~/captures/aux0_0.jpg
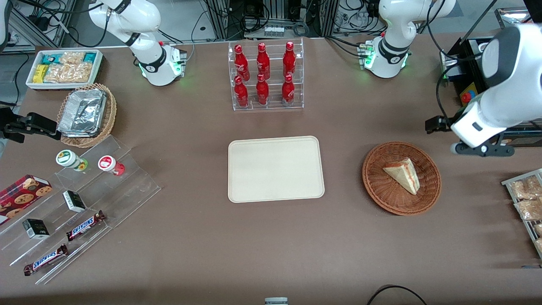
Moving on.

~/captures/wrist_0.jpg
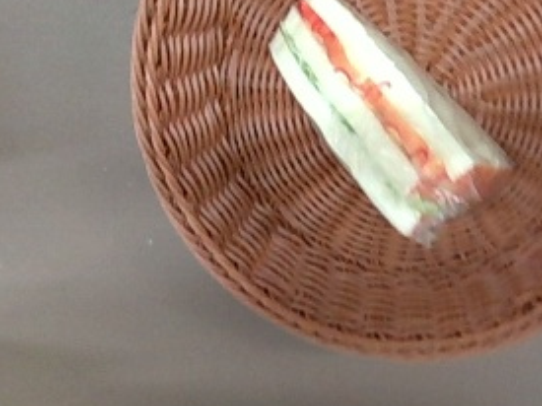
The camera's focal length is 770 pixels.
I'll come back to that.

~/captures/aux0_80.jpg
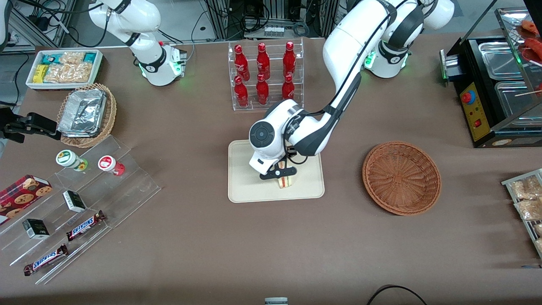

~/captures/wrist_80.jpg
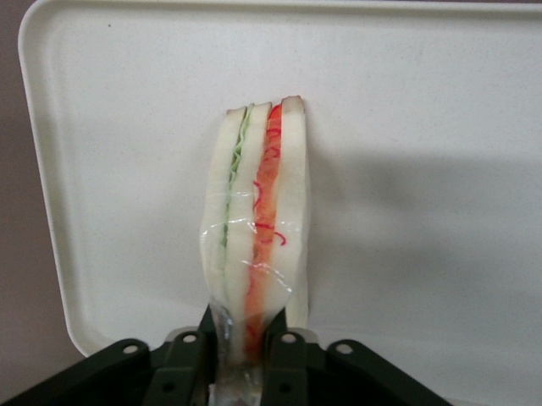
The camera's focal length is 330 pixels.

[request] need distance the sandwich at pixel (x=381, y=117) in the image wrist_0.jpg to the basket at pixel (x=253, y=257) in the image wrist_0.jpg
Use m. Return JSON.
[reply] {"value_m": 0.136}
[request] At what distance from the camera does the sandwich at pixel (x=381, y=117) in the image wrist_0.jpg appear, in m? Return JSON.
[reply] {"value_m": 0.354}
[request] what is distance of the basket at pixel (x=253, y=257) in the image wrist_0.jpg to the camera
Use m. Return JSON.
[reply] {"value_m": 0.453}
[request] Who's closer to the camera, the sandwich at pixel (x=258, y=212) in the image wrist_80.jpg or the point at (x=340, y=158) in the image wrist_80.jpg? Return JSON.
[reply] {"value": "sandwich at pixel (x=258, y=212) in the image wrist_80.jpg"}
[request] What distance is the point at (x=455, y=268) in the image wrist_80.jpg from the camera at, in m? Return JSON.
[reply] {"value_m": 0.206}
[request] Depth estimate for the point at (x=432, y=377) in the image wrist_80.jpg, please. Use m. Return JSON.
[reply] {"value_m": 0.233}
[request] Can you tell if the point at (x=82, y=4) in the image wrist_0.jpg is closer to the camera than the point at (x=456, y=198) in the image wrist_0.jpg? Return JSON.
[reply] {"value": false}
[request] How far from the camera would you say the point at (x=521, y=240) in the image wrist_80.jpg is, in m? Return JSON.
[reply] {"value_m": 0.194}
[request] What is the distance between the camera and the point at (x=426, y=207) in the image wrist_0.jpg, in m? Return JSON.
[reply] {"value_m": 0.331}
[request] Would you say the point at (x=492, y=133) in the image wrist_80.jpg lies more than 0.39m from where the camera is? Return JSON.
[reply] {"value": false}
